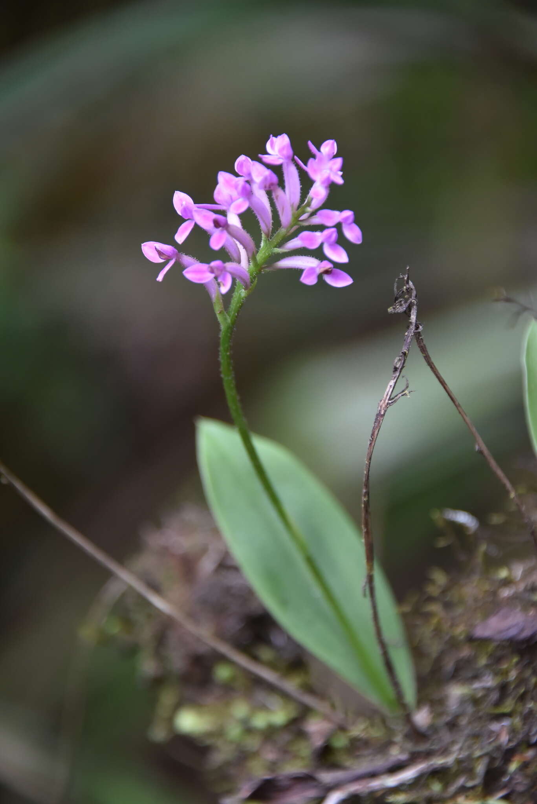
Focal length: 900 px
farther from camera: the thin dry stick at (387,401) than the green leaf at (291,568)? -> No
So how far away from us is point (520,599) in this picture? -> About 199 mm
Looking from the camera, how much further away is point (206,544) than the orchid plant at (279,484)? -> About 59 mm
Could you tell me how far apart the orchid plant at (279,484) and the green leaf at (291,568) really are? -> About 21 mm
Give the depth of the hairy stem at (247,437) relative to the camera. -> About 183 mm
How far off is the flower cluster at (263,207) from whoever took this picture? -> About 178 mm
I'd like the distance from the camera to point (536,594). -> About 197 mm
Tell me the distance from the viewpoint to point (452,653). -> About 219 mm
